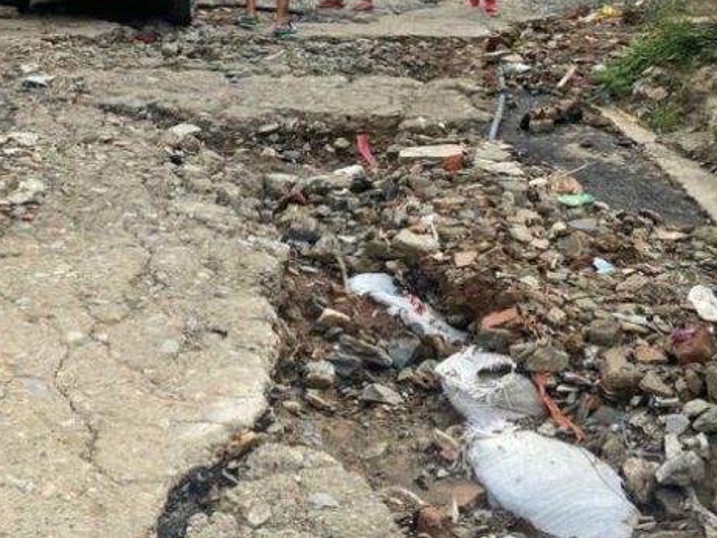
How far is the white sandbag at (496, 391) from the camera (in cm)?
337.7
